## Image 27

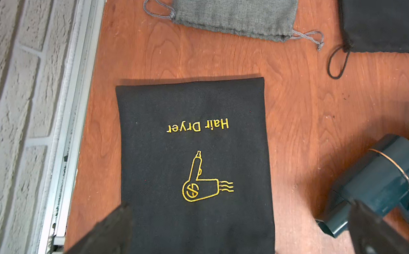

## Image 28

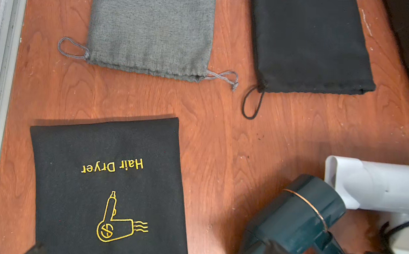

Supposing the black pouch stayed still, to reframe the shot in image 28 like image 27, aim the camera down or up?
down

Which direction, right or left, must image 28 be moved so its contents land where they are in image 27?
right

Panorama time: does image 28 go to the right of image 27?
yes

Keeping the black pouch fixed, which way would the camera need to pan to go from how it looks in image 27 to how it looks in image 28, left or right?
right

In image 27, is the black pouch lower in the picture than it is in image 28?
no

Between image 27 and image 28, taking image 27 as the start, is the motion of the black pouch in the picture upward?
no

